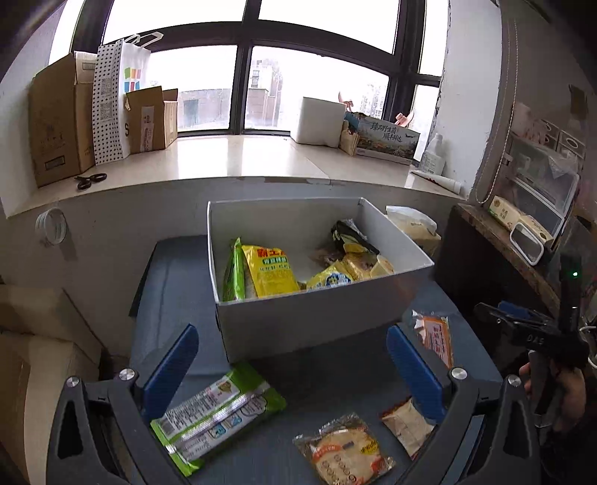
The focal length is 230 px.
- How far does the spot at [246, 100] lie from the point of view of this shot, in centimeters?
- 75.4 centimeters.
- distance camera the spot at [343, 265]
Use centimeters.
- 36.5 centimeters.
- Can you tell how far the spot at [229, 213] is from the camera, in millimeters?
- 355 millimeters.
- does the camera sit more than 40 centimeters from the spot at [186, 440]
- No.
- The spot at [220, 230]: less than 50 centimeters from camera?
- Yes.
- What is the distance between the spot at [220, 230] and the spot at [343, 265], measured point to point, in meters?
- 0.209 meters.
